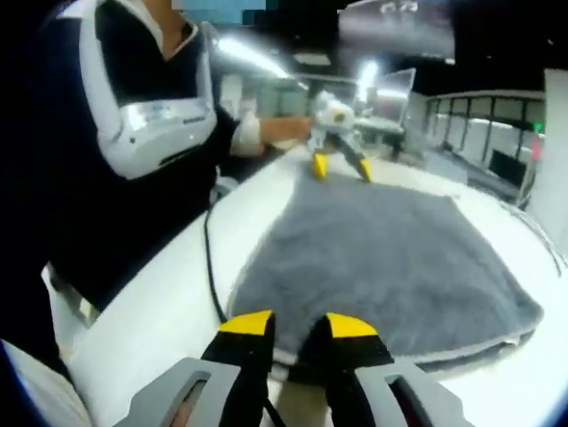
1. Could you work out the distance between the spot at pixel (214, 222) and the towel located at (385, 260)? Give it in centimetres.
around 20.3cm
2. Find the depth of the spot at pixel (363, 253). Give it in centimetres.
around 19.5cm
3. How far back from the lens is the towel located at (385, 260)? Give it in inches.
around 7.3in
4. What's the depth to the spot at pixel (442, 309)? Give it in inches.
around 4.9in
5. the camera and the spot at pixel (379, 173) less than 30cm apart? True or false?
false
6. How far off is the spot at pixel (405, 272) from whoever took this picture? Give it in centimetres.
around 16.9cm
